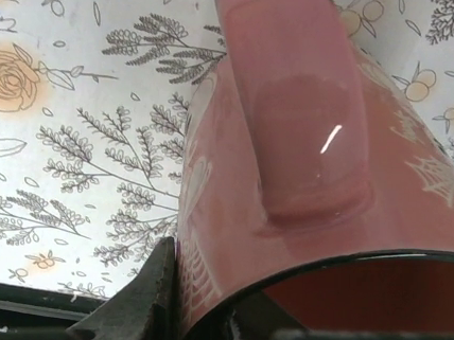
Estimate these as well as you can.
Is the gripper currently to the right of the pink mug at x=336, y=222, so that it must move left? Yes or no?
no
